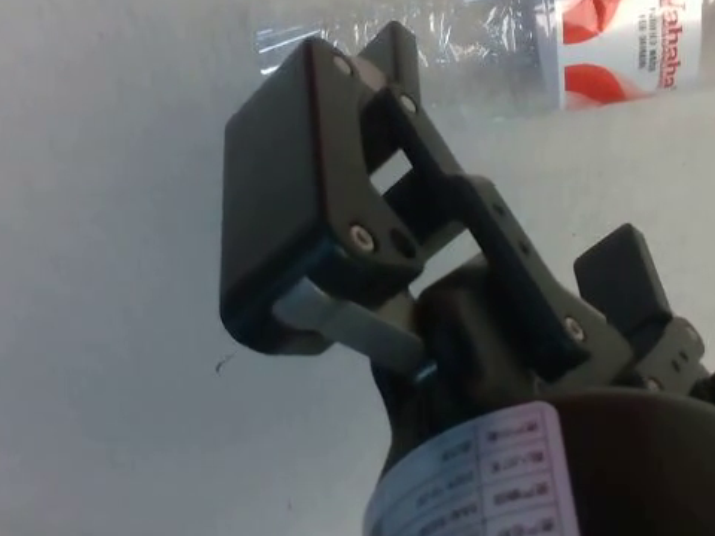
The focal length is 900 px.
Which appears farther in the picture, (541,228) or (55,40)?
(541,228)

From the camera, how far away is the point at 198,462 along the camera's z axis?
0.539 m

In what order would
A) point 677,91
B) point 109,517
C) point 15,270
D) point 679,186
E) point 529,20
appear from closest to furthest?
point 677,91 < point 529,20 < point 679,186 < point 15,270 < point 109,517

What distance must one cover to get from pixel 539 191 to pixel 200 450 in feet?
0.831

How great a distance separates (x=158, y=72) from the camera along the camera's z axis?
386 millimetres

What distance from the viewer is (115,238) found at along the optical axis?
1.442 ft

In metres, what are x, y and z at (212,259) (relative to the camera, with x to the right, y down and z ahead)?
(-0.071, -0.004, 0.446)

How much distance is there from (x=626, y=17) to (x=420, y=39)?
0.315ft

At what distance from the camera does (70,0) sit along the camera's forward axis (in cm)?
36.8

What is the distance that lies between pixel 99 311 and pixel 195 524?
17.8 cm

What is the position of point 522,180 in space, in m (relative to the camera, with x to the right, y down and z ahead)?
(0.076, -0.040, 0.416)

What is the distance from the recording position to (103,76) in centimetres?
38.8

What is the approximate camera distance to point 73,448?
532 mm

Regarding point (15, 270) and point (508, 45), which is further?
point (15, 270)

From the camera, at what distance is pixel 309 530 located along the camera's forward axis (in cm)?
57.7

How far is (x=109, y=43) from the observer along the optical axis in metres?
0.379

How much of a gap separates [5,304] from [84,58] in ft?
0.487

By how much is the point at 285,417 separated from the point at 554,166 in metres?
0.213

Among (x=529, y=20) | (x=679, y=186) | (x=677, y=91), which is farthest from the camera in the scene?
(x=679, y=186)

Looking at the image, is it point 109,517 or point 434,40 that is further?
point 109,517

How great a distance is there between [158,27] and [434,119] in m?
0.121

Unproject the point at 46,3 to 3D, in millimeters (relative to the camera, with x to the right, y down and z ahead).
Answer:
(-123, -105, 369)

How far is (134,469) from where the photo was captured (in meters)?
0.543
